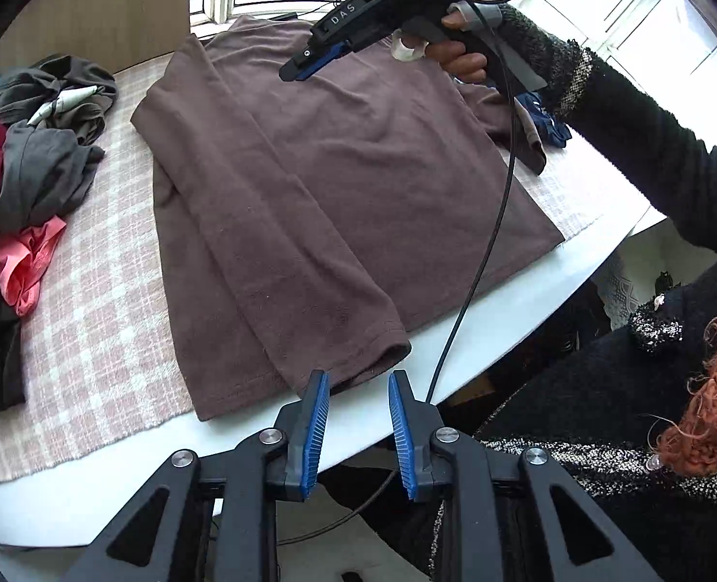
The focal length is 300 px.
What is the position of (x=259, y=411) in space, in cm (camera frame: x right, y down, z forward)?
(-6.9, 8.3, 18.4)

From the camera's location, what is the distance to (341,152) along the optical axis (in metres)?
0.272

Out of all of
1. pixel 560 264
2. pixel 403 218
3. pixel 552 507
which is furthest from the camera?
pixel 560 264

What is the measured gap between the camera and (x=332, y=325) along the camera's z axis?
213 millimetres

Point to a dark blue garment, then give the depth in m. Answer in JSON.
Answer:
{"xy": [548, 123], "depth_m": 0.422}

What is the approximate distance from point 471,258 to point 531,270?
3.59 inches

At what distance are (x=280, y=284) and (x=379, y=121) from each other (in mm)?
228

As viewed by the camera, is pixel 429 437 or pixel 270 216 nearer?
pixel 429 437

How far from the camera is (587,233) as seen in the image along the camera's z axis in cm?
37.6

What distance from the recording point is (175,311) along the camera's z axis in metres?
0.184

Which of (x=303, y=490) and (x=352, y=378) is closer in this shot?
(x=303, y=490)

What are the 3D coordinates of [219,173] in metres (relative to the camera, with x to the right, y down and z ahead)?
(-0.121, -0.103, 0.223)

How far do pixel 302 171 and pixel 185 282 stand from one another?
140 mm

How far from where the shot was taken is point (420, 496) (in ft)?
0.199

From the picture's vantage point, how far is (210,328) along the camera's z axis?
0.188 meters

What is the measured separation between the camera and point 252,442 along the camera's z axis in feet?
0.234

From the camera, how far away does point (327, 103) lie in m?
0.294

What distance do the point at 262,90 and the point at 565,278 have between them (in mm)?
436
